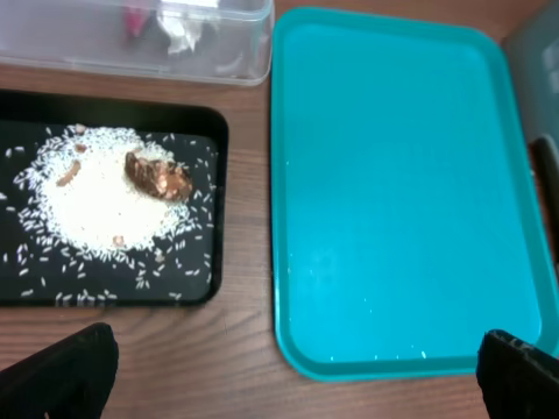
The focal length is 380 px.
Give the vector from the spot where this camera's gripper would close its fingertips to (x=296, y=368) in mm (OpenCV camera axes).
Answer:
(11, 104, 231)

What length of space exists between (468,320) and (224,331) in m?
0.245

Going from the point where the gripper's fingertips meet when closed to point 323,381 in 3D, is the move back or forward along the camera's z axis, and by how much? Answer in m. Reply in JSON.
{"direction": "forward", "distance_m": 0.231}

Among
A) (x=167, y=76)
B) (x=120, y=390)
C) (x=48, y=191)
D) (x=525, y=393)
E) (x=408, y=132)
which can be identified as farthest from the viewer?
(x=408, y=132)

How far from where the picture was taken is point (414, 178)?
0.415 meters

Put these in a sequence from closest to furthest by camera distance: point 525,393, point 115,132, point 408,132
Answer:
point 525,393 < point 115,132 < point 408,132

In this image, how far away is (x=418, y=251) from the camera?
1.278 ft

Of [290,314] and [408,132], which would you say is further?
[408,132]

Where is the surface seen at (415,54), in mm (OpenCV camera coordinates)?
(173, -198, 471)

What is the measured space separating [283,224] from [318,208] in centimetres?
4.1

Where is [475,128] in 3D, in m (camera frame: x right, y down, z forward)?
(0.240, -0.099, 0.449)

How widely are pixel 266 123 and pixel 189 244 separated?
0.154 meters

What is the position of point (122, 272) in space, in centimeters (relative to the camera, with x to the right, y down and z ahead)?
(-13.9, 5.6, 34.3)

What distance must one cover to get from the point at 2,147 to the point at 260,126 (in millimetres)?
243

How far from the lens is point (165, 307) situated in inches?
13.48

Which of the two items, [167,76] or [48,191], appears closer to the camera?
[48,191]

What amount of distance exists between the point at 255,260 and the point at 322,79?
0.224m

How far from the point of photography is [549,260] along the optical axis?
0.394 m

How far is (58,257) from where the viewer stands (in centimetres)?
33.9

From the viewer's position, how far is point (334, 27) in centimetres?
46.1

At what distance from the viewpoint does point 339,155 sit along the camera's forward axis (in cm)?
41.0

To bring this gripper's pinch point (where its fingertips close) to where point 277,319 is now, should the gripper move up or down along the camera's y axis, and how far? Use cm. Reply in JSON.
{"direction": "down", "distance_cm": 6.3}

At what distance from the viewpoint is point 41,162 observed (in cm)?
36.2

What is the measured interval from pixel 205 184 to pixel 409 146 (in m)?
0.232

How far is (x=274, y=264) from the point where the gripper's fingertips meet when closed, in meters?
0.258

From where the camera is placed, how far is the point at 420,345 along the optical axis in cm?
36.0
